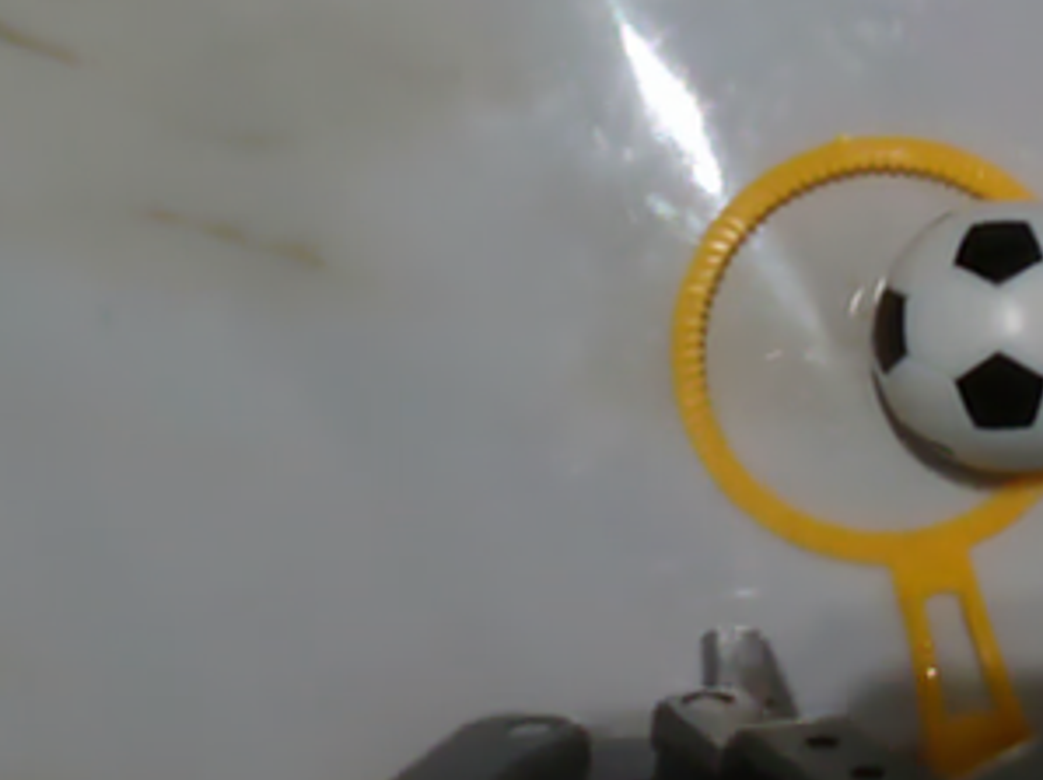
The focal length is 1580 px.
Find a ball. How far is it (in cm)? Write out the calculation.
Location: (1013, 323)
Edge pixels: (1009, 204), (1009, 473)
Size in pixels = 473 − 204 = 269 px
True size ≈ 3.4 cm
Distance from the camera = focal length × true size ÷ size in pixels = 1580 × 3.4 ÷ 269 = 20.0 cm
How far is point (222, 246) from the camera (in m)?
0.231
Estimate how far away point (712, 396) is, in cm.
22.5
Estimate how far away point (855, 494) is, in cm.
22.3
